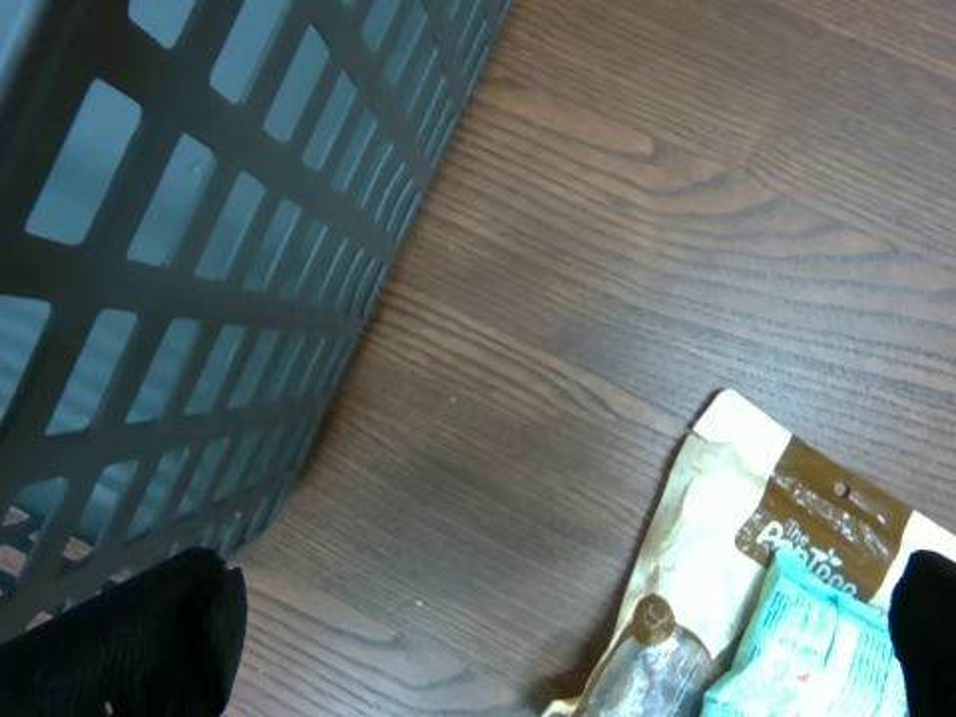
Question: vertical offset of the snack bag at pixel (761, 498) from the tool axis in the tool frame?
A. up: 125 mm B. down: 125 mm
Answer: B. down: 125 mm

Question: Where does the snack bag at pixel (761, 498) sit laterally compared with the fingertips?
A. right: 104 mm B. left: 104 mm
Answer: A. right: 104 mm

